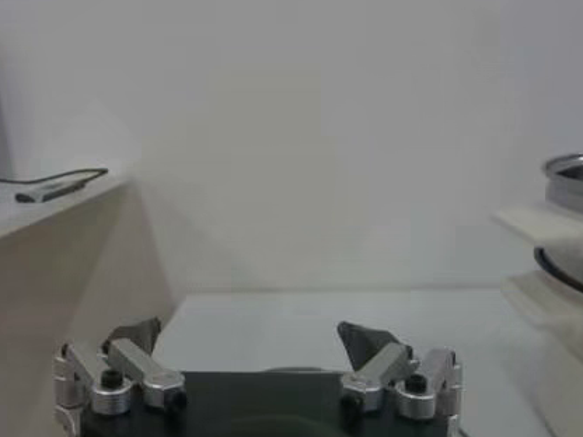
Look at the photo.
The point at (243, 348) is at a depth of 56.2cm.
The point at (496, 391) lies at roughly 47.2cm from the camera.
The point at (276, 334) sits 59.3cm from the camera.
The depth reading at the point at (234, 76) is 67.0cm.
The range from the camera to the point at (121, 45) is 67.0cm.
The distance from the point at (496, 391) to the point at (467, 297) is 20.6cm.
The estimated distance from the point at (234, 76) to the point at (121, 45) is 18.2cm.
